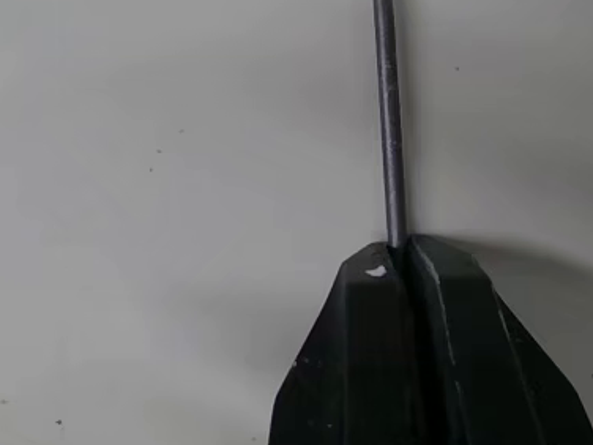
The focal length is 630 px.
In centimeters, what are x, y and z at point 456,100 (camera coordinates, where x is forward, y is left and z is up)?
(9.8, -2.6, 2.0)

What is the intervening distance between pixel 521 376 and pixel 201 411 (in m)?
0.062

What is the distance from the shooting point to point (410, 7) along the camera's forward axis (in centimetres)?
10.0

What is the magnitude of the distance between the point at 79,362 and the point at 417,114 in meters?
0.074

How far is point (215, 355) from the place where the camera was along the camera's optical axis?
0.355ft

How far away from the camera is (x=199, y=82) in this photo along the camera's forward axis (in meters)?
0.110

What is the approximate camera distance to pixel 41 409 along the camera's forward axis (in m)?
0.117

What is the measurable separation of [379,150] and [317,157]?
10 millimetres

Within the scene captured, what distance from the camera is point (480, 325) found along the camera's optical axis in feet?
0.227

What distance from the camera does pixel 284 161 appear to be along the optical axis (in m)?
0.105

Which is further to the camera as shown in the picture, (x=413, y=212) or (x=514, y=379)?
(x=413, y=212)

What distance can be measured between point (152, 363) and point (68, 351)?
0.055 ft

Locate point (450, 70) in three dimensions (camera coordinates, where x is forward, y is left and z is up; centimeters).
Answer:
(9.8, -2.5, 2.5)

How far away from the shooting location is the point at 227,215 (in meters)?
0.108

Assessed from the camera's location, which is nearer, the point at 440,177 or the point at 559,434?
the point at 559,434

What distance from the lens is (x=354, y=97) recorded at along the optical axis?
10.2 centimetres

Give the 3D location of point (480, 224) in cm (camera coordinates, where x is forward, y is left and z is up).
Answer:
(9.7, -2.9, 0.0)

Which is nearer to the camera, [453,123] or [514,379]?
[514,379]

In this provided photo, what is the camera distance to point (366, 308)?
2.85 inches
